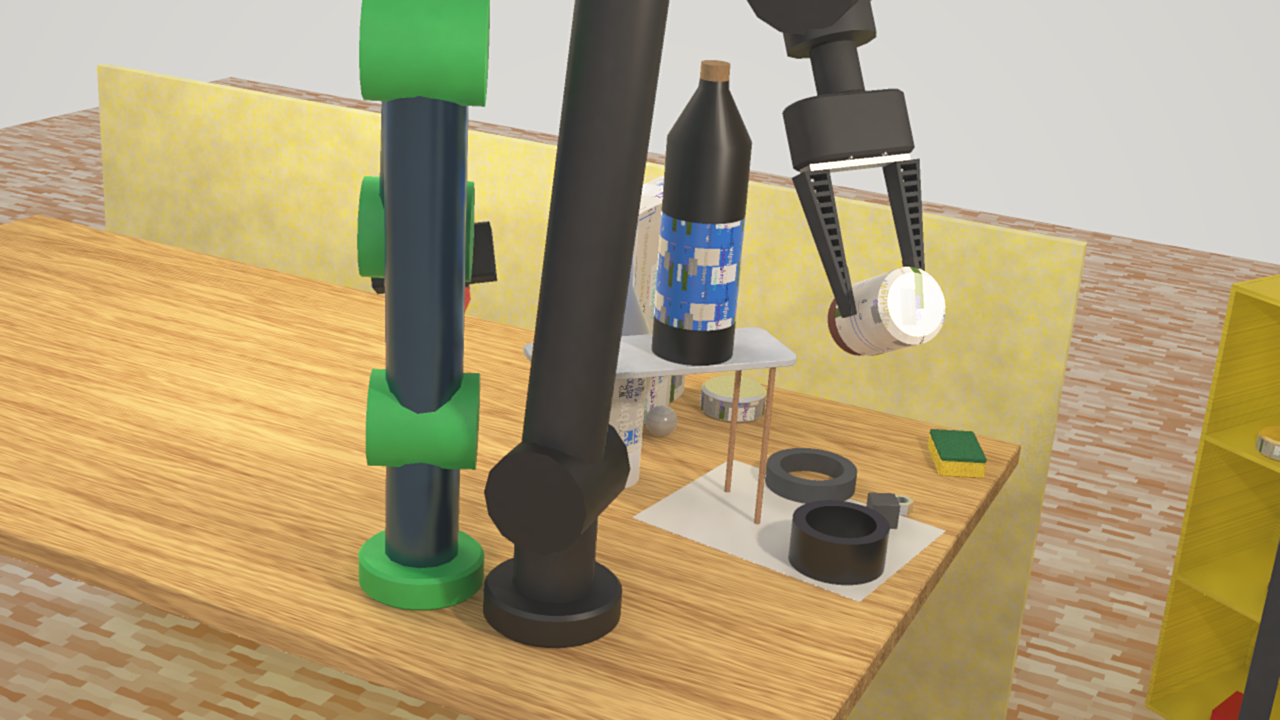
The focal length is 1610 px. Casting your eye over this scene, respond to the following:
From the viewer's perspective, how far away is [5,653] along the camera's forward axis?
292.6cm

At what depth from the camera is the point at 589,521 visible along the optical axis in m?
1.493

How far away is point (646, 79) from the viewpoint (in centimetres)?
136.1

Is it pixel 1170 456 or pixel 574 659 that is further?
pixel 1170 456

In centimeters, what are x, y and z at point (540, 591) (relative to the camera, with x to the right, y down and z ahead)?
(-9.5, 22.1, 153.7)

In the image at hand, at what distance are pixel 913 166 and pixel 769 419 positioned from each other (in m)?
0.444

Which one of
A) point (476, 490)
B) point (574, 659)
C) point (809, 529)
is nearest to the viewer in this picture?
point (574, 659)

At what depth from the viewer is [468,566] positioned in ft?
5.234

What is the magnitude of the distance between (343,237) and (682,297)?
3.705 feet

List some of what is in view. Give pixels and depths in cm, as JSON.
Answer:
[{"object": "bottle", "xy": [702, 225], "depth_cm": 163.8}, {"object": "ball", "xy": [661, 421], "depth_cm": 198.9}]

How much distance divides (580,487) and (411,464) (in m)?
0.185

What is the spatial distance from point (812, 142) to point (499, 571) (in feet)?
1.781

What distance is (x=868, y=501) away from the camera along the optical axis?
1822 millimetres

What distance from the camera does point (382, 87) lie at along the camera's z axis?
1.351 m

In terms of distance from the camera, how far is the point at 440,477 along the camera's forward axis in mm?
1557

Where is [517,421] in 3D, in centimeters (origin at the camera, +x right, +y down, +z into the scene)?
(-15.4, 7.7, 202.8)

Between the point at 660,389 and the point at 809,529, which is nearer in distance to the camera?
the point at 809,529

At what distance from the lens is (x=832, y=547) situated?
5.471 feet
